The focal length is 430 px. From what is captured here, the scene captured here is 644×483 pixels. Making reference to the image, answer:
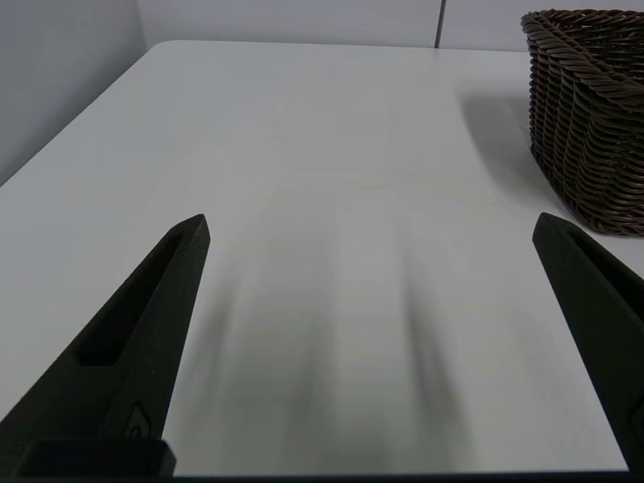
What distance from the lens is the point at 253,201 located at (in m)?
0.318

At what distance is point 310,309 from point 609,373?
0.536ft

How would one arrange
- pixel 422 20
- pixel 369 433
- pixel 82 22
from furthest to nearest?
pixel 422 20, pixel 82 22, pixel 369 433

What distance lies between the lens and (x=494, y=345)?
21.8 cm

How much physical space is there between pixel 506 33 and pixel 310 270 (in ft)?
1.625

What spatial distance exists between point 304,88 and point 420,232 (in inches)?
10.26

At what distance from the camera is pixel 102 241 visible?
11.29 inches

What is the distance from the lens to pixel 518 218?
0.302m

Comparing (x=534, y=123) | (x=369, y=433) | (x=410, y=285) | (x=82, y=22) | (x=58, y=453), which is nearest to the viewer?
(x=58, y=453)

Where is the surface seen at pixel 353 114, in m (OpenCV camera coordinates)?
(0.031, -0.125, 0.427)

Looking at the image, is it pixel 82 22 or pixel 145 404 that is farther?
pixel 82 22

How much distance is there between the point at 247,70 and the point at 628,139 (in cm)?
40.6

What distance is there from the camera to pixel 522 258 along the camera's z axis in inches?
10.56

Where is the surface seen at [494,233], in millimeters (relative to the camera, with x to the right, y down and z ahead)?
(118, -6, 290)

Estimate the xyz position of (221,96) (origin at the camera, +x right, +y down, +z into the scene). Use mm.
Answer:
(-104, -150, 457)

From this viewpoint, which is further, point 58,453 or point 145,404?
point 145,404

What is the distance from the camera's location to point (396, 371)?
20.8 cm

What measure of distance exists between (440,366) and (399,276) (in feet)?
0.209

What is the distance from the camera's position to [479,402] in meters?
0.195

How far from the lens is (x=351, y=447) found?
0.180 meters

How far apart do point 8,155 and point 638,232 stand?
0.478 metres

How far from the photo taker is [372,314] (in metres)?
0.235

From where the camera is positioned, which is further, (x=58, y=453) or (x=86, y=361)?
(x=86, y=361)
